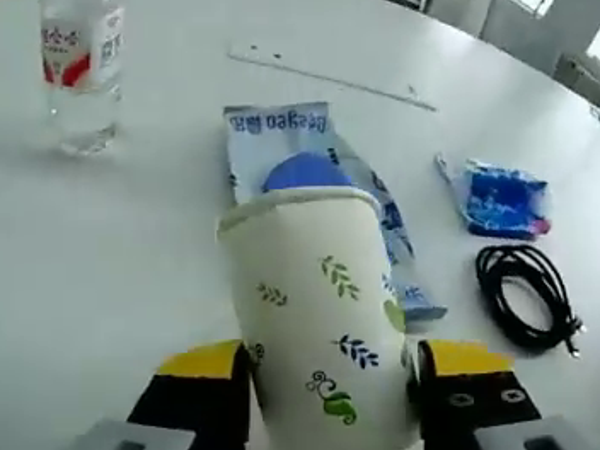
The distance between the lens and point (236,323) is 20 centimeters.
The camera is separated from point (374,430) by 9 centimeters.
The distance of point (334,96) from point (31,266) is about 35 centimeters.
